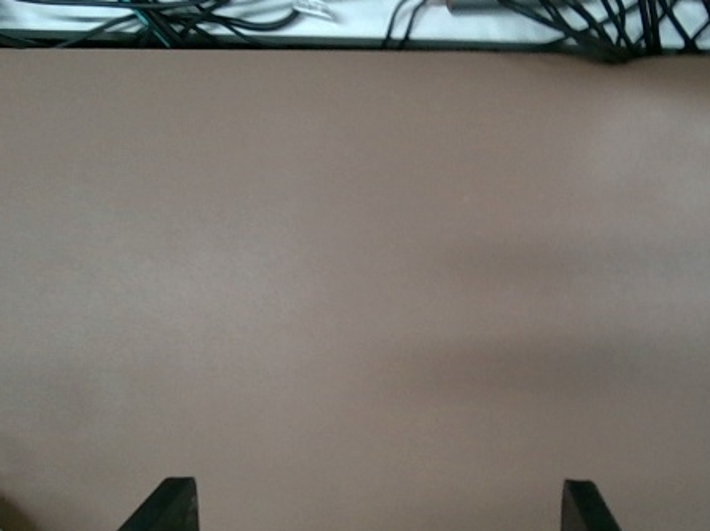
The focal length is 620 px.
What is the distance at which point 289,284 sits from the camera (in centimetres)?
48.3

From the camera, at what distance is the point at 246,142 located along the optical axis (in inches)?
19.19

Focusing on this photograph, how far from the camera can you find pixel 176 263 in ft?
1.60

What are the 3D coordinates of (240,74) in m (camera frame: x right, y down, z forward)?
(-0.087, -0.147, 0.489)

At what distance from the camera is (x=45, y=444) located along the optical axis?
48.7 cm

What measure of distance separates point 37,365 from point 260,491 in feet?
0.64

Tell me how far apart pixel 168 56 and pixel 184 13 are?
1.42 inches

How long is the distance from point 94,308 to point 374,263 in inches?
8.43

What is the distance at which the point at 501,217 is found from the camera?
477mm

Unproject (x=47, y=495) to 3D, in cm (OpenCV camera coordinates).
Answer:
(-23.1, 17.4, 48.6)

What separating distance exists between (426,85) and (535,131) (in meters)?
0.09

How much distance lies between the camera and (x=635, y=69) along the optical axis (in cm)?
47.6

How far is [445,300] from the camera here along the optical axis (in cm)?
47.7

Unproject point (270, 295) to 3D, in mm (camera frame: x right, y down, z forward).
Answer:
(-64, 23, 483)

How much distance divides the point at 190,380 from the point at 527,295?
267 millimetres

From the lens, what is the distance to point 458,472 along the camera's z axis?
47.3 cm

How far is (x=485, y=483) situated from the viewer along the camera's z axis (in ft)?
1.55

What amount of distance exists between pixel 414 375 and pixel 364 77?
235 mm
